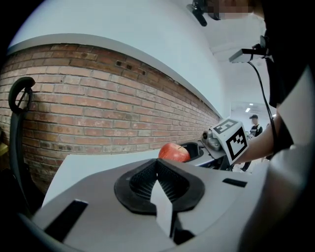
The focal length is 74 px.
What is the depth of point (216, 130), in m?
0.149
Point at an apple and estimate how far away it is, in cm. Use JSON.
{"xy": [173, 152], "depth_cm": 15.4}
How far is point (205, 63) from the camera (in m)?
0.842
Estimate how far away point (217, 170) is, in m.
0.062
